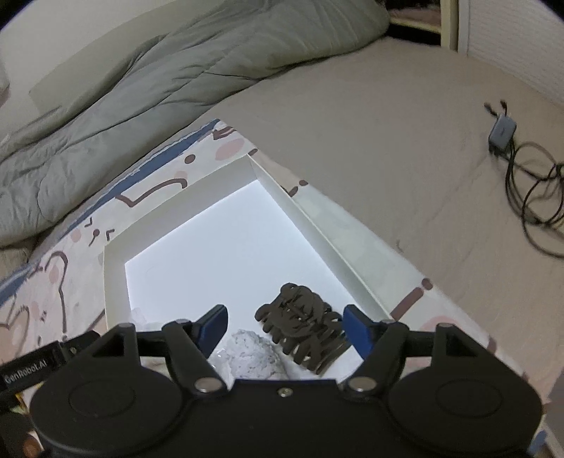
What distance is there between the surface at 498,179 and the surface at 388,258?
Options: 0.070 m | 0.035 m | 0.282 m | 0.140 m
Answer: 0.282 m
The surface at 261,61 or the surface at 388,258, which one's closer?
Options: the surface at 261,61 | the surface at 388,258
Answer: the surface at 388,258
What's the extra depth of the surface at 72,188 beyond the surface at 498,179?
Options: 0.065 m | 0.113 m | 0.195 m
Answer: 0.195 m
